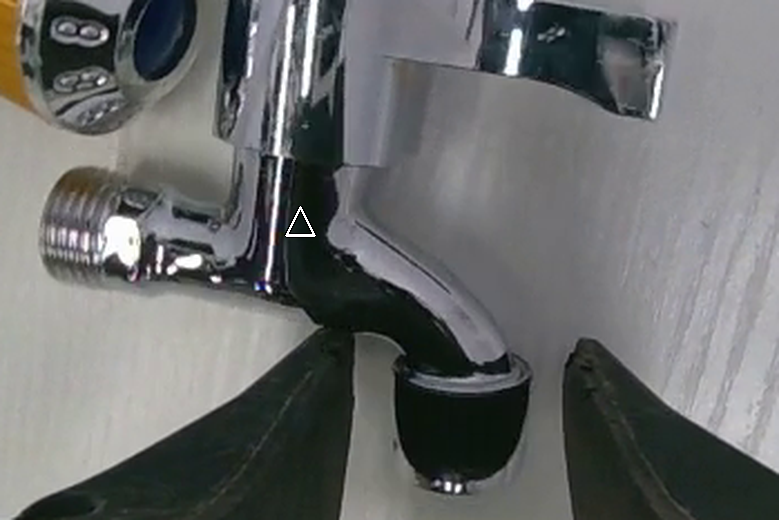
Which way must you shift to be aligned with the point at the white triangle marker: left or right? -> left
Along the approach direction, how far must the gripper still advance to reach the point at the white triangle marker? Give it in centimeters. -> 0.6 centimetres
